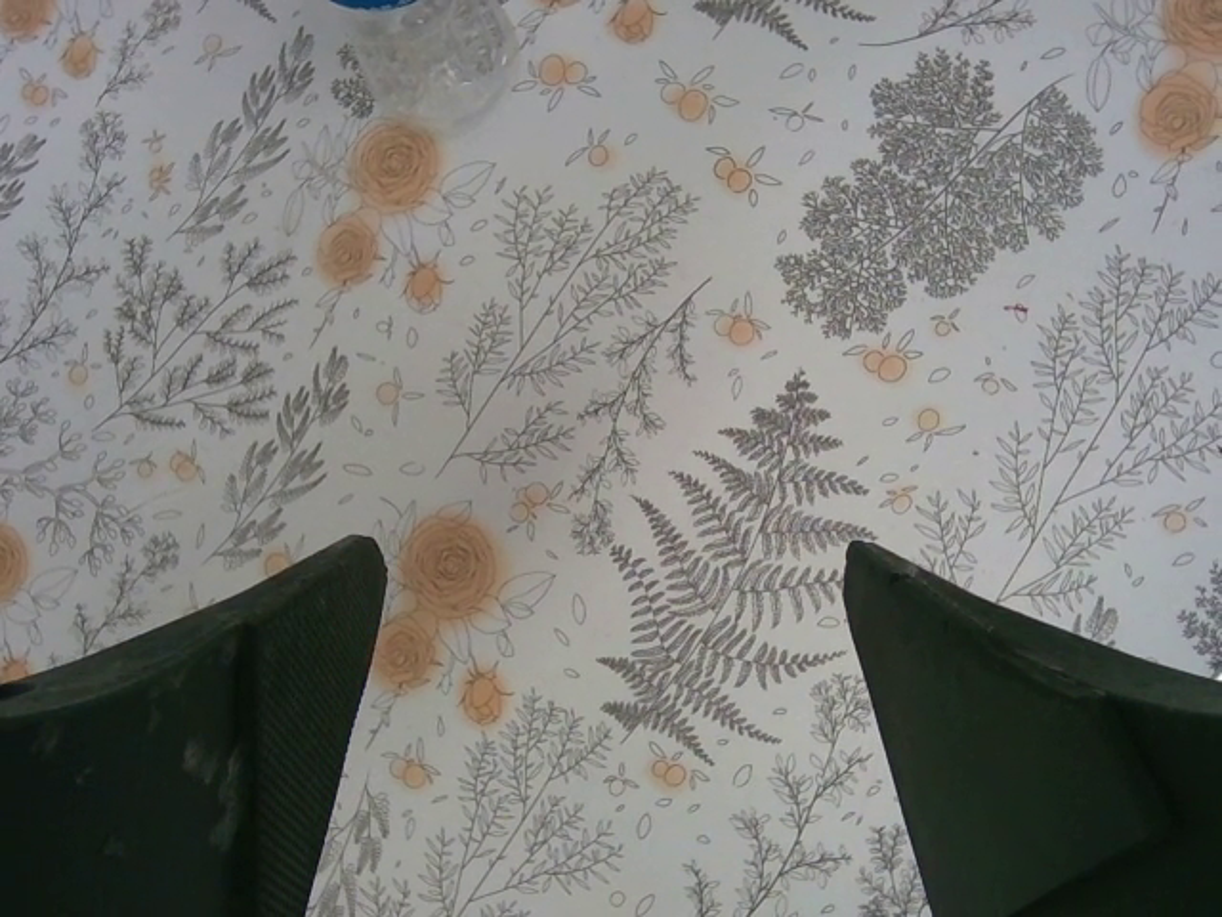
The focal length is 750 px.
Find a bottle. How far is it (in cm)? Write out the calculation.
Pixel: (434, 58)
Edge pixels: (361, 65), (508, 65)
Size in the image = 508 - 361 = 147 px
Real size: about 6.5 cm
Distance = focal length * real size / size in the image = 750 * 6.5 / 147 = 33.2 cm
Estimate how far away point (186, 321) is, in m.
0.332
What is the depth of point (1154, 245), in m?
0.280
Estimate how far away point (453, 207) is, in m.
0.316
